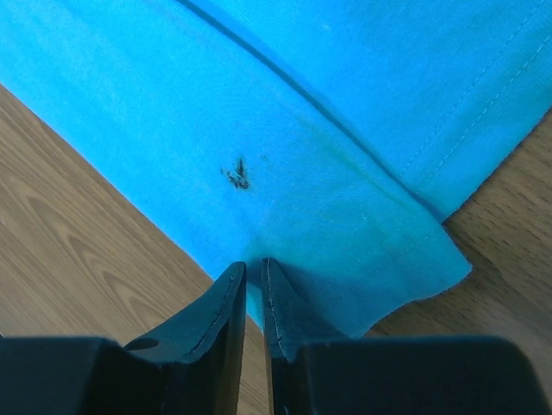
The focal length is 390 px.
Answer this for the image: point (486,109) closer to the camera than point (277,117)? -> Yes.
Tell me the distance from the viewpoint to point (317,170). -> About 12.6 cm.
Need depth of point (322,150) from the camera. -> About 12.3 cm.
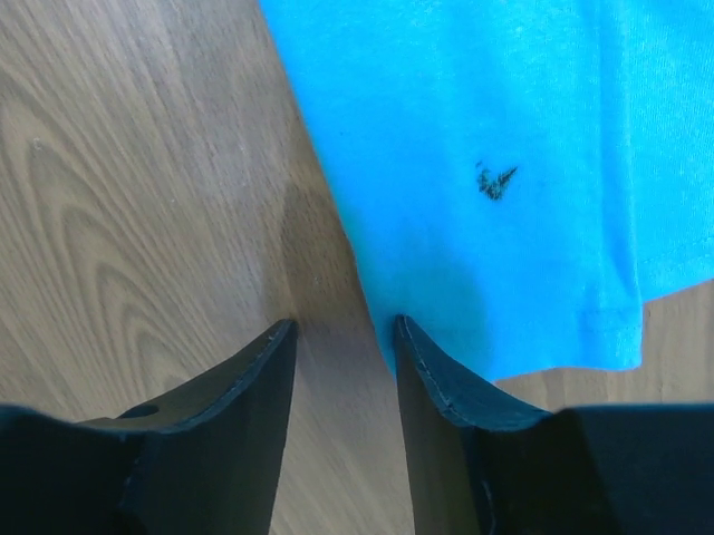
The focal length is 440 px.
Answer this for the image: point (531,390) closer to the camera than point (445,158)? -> No.
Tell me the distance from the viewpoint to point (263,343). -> About 11.6 cm.
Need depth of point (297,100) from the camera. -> About 12.2 cm.
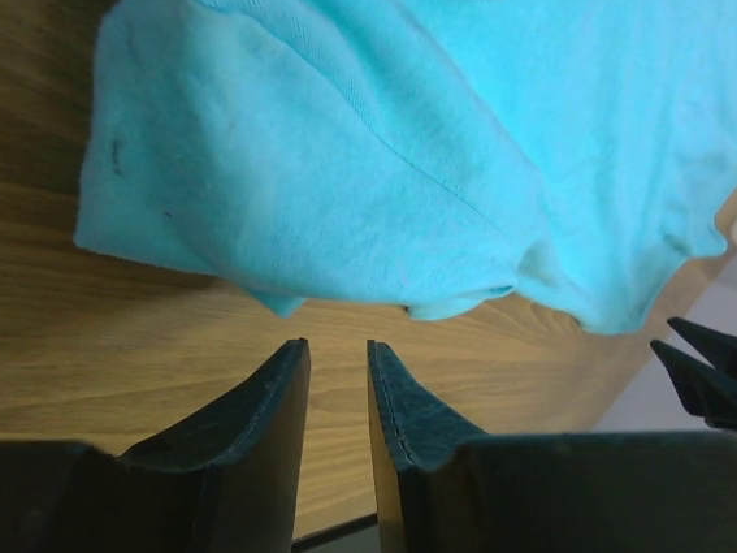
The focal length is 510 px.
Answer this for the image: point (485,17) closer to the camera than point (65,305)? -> No.
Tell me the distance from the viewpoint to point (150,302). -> About 13.7 cm.
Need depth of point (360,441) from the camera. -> About 27.4 cm.
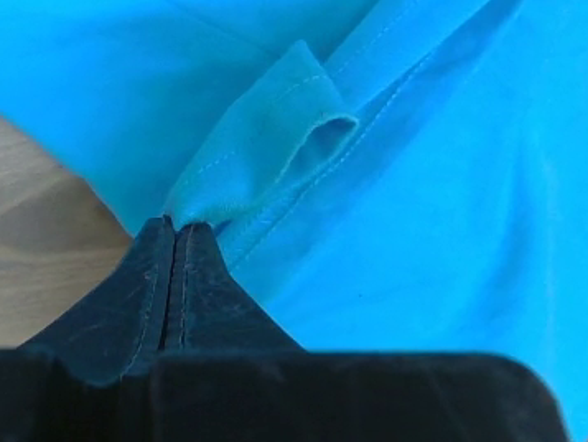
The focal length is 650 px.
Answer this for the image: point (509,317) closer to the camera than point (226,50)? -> No.
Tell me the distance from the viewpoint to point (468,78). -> About 21.2 cm.
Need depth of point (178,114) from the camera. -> About 19.3 cm.
